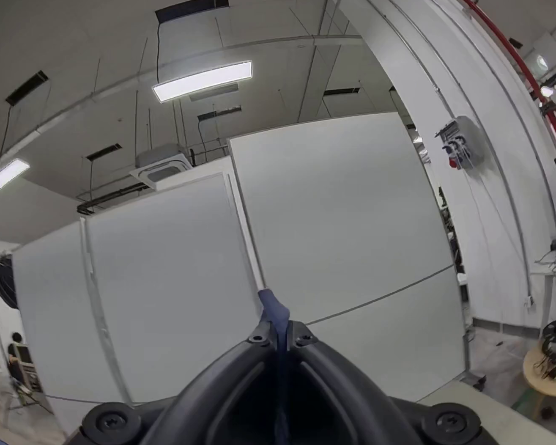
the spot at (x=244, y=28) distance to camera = 359.1 centimeters.
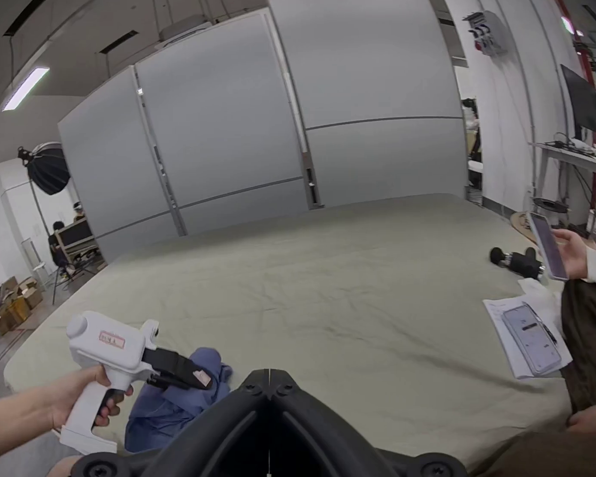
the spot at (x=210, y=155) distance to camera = 154.7 centimeters.
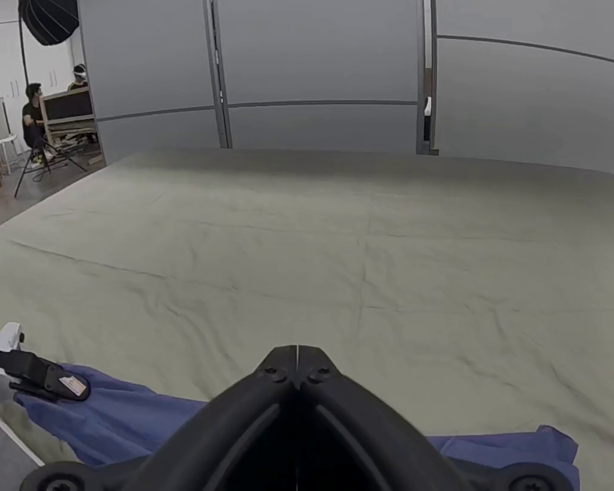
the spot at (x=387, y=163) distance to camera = 103.7 centimeters.
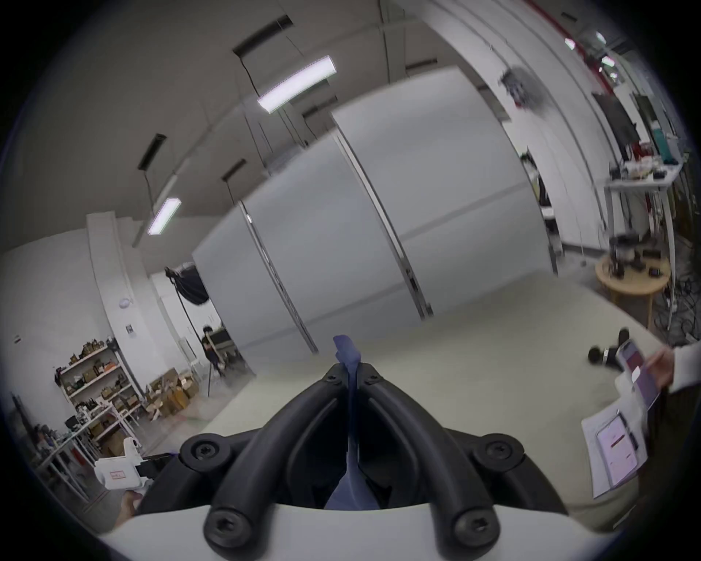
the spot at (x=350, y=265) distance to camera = 154.9 centimeters.
